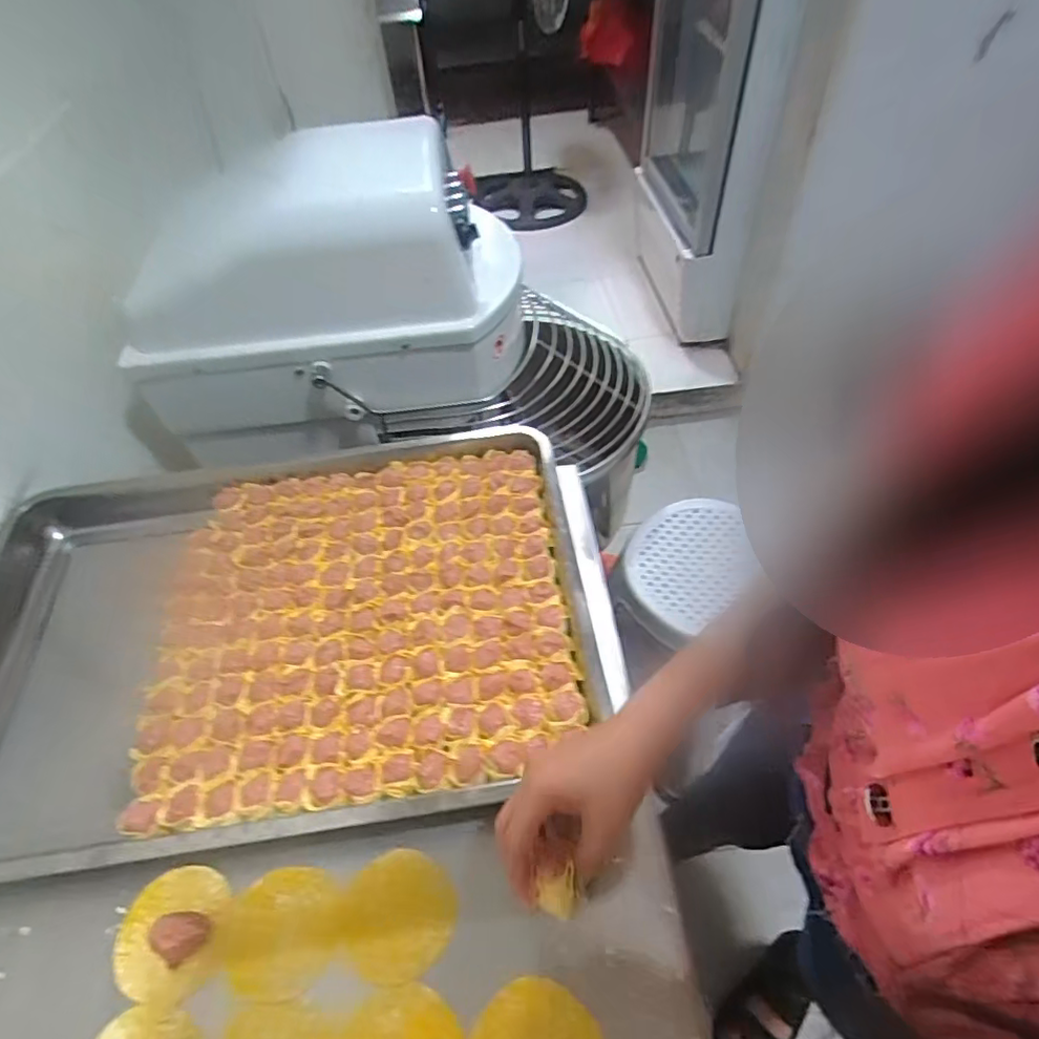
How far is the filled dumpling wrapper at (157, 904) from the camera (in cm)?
44.2
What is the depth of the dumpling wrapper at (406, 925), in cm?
45.1
